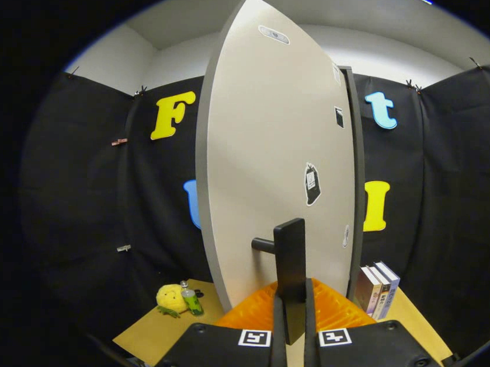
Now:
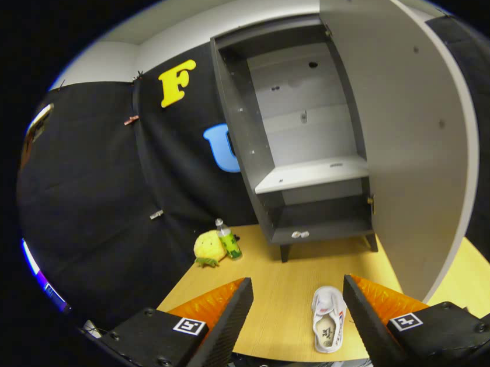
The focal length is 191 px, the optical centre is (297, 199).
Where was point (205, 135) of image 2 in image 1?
[185, 186]
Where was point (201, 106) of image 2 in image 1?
[187, 153]
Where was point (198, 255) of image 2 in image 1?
[160, 304]
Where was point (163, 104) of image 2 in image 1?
[152, 136]
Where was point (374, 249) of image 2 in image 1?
hidden
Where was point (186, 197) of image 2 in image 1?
[155, 241]
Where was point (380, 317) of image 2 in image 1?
on the gripper
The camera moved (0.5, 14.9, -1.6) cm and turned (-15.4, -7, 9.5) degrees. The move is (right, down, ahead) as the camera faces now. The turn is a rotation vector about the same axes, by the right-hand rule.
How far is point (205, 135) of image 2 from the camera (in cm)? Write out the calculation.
Same point in image 1: (185, 186)
Lens distortion: too large to triangulate
Estimated depth ≈ 81.5 cm
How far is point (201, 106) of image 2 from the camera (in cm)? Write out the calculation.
Same point in image 1: (187, 153)
Lens distortion: too large to triangulate
Estimated depth ≈ 75.5 cm
